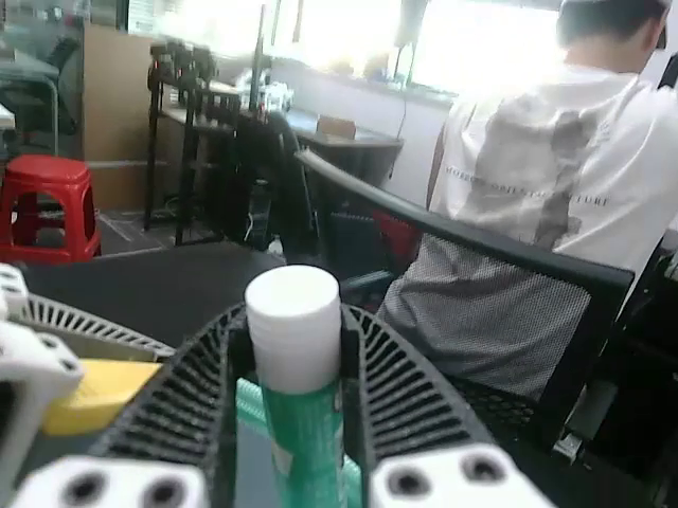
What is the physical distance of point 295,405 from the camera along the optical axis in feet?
0.40

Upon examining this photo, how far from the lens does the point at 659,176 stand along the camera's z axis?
0.62 metres

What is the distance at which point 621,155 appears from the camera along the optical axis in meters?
0.63

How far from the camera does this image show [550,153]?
2.272 ft

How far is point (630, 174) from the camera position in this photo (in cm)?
62.2

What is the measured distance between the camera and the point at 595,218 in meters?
0.65

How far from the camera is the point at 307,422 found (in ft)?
0.41

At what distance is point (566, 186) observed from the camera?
0.68 m

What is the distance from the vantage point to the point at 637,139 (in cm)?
62.3
